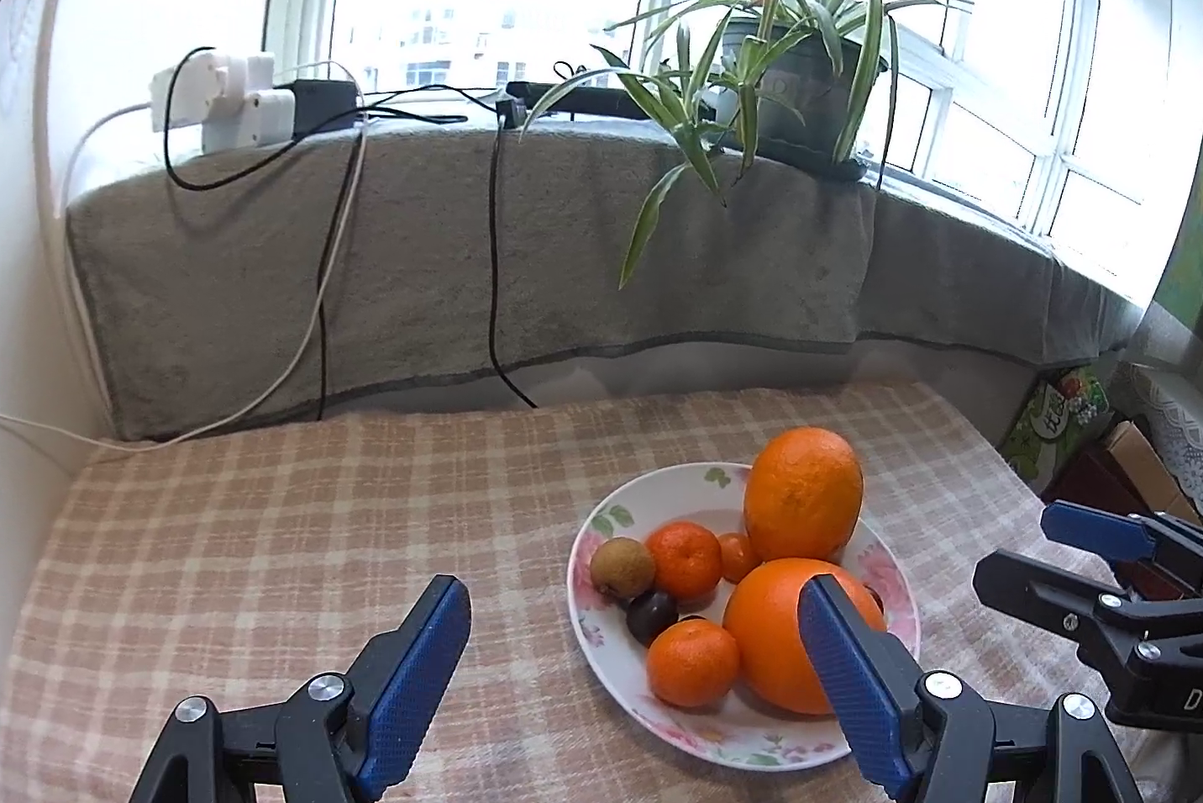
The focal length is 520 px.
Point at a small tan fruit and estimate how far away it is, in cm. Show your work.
Location: (623, 566)
Edge pixels: (593, 555), (653, 580)
Size in the image = sqrt((653 - 593)^2 + (580 - 555)^2) = 65 px
Physical size ≈ 2.9 cm
Depth = focal length * physical size / size in the image = 520 * 2.9 / 65 = 23.2 cm
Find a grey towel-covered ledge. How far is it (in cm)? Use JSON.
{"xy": [245, 250], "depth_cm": 24.9}
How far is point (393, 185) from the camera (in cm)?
26.7
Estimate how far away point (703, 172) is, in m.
0.217
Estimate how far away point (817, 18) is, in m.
0.252
